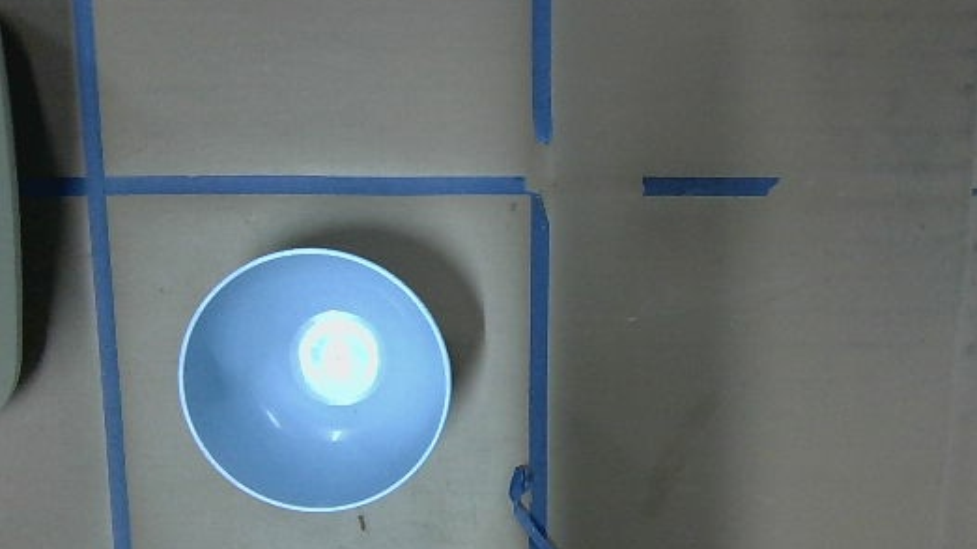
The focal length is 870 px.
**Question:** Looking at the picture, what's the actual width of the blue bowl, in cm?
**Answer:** 13.3

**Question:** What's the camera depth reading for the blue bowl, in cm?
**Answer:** 46.5

